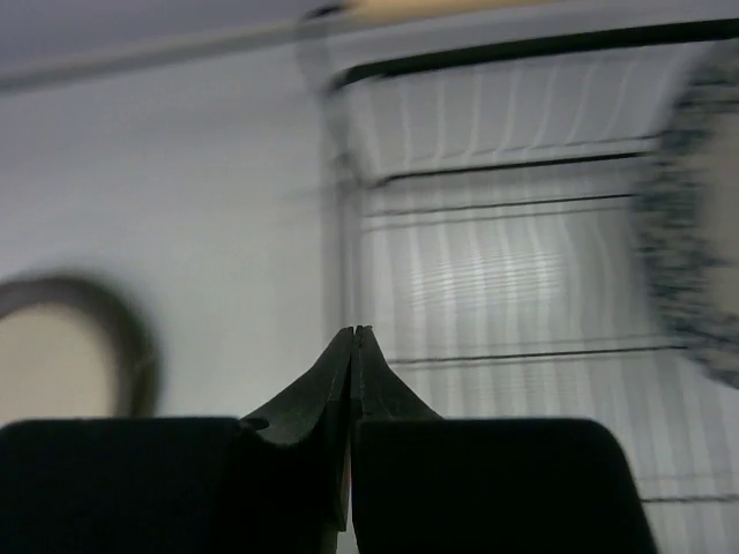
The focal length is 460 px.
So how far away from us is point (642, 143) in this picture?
414 millimeters from the camera.
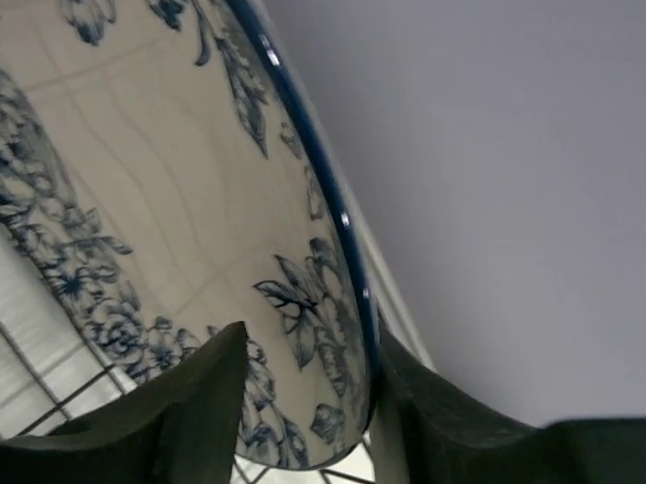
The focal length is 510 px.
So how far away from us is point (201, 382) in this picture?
94 millimeters from the camera.
